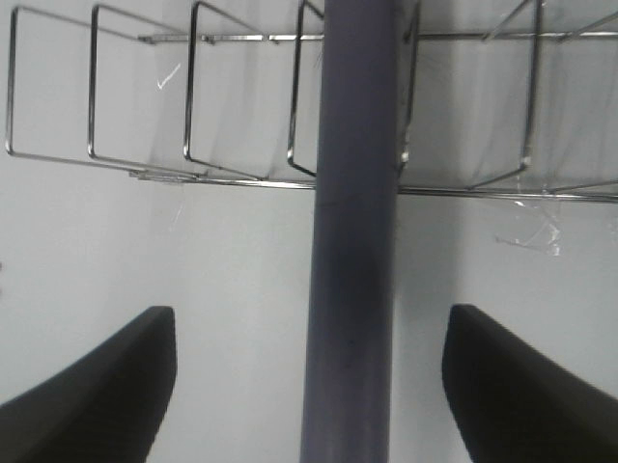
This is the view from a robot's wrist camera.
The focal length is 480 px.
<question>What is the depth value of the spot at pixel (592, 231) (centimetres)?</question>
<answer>24.8 centimetres</answer>
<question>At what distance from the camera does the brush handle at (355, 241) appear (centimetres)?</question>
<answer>16.6 centimetres</answer>
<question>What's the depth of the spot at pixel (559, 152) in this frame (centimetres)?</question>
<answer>24.9 centimetres</answer>
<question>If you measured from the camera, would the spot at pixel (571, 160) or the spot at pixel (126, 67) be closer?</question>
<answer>the spot at pixel (571, 160)</answer>
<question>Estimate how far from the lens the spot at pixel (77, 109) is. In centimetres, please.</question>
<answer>29.1 centimetres</answer>
